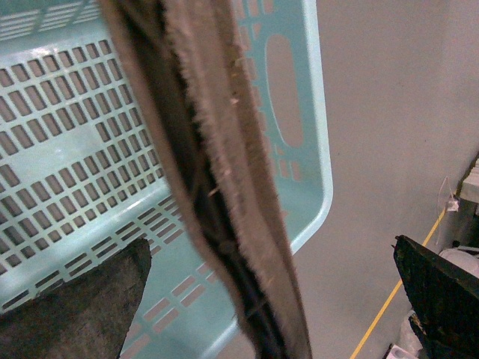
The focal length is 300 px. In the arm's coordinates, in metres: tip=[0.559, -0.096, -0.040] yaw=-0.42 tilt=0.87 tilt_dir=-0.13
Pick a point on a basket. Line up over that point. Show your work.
Basket: at (84, 186)
Where the gripper would land: (19, 142)
Gap right in the picture ≈ 0.048 m
Gap up in the picture ≈ -0.052 m
Picture right, in the arm's axes = (cos(yaw), sin(yaw)) = (cos(-0.42), sin(-0.42)) = (0.913, -0.408)
Picture up, in the arm's axes = (-sin(yaw), cos(yaw)) = (0.408, 0.913)
Move = gap right * picture right + gap up * picture up = 0.048 * (0.913, -0.408) + (-0.052) * (0.408, 0.913) = (0.023, -0.067) m
Goal = tip + move = (0.559, -0.096) + (0.023, -0.067) = (0.582, -0.163) m
Length of the move = sqrt(0.023^2 + (-0.067)^2) = 0.071 m
Already lined up (within 0.02 m)? 0.071 >= 0.02, so no
